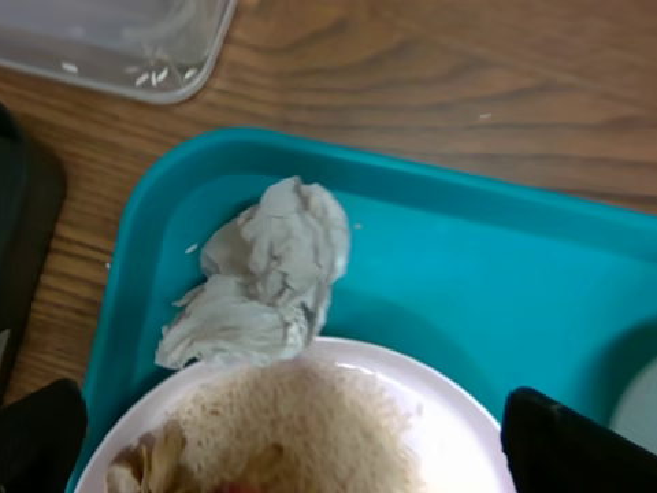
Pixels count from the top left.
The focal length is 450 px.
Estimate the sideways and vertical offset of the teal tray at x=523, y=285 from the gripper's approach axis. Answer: To center the teal tray at x=523, y=285 on the tool axis, the gripper moves 97 mm to the right and 24 mm down.
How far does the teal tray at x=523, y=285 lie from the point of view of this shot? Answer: Depth: 186 mm.
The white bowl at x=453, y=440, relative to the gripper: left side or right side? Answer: I'm going with right.
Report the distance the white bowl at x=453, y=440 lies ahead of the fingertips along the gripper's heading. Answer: 55 mm or so.
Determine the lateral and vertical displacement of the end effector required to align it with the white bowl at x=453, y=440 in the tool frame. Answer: It's 65 mm to the right and 76 mm down in the gripper's frame.
